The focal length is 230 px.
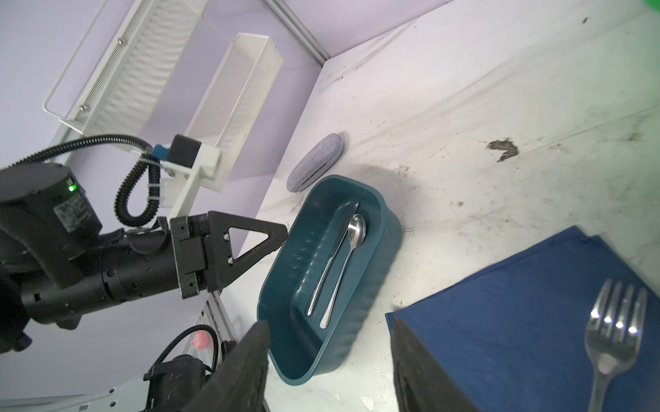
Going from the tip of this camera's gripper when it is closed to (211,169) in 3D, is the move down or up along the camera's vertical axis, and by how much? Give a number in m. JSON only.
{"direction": "up", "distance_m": 0.079}

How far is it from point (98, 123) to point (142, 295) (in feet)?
1.340

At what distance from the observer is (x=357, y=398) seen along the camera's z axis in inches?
10.63

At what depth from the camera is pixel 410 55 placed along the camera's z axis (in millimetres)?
433

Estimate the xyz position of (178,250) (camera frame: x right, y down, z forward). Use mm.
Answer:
(-124, 40, 193)

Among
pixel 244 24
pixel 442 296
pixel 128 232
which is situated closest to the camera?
pixel 128 232

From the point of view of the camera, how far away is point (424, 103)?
36.6cm

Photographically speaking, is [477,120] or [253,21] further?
[253,21]

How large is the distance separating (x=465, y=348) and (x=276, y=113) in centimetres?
65.6

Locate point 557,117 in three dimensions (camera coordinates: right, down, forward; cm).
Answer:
(23.6, -7.7, 23.5)

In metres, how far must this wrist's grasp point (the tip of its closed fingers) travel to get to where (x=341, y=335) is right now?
0.202

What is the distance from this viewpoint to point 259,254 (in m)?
0.231

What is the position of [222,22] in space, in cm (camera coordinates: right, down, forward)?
(-25.5, -40.5, 56.4)

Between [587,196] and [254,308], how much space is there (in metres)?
0.520

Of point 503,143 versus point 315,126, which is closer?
point 503,143

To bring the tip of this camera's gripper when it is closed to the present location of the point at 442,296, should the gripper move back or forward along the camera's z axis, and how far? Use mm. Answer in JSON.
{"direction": "forward", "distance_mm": 150}

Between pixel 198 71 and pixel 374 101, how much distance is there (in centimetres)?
41.5

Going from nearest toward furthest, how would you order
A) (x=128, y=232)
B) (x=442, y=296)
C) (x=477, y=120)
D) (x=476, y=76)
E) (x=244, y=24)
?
(x=128, y=232)
(x=442, y=296)
(x=477, y=120)
(x=476, y=76)
(x=244, y=24)

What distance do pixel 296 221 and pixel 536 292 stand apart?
11.59 inches

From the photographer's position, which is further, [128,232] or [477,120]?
[477,120]

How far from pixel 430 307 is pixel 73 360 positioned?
0.771 meters

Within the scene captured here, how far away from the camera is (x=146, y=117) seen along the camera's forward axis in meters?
0.473

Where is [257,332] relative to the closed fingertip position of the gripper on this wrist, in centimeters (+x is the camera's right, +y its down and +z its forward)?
(-2.4, -0.5, -1.0)

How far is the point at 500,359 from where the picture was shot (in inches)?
7.73

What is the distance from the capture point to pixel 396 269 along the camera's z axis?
29.6 centimetres

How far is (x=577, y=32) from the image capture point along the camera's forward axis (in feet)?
0.823

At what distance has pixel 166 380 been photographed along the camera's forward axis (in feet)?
1.089
